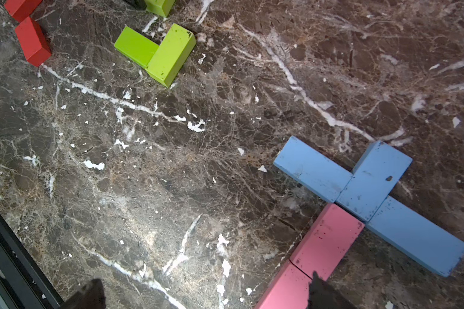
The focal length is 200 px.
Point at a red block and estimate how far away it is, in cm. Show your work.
Location: (29, 34)
Opposite edges: (23, 20), (41, 63)
Span in pixels = √((41 − 23)² + (63 − 20)²) = 47 px
Actual span ≈ 6.4 cm
Depth = focal length × actual span / span in pixels = 200 × 6.4 / 47 = 27.2 cm
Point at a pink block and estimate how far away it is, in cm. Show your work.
Location: (320, 251)
Opposite edges: (305, 273), (347, 212)
Span in pixels = √((347 − 305)² + (273 − 212)²) = 74 px
Actual span ≈ 6.0 cm
Depth = focal length × actual span / span in pixels = 200 × 6.0 / 74 = 16.2 cm
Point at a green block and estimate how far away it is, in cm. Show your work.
Location: (136, 47)
Opposite edges: (128, 57), (142, 35)
Span in pixels = √((142 − 128)² + (57 − 35)²) = 26 px
Actual span ≈ 2.9 cm
Depth = focal length × actual span / span in pixels = 200 × 2.9 / 26 = 22.3 cm
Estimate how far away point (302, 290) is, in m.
0.173
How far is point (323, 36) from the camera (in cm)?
20.8
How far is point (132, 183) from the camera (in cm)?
23.8
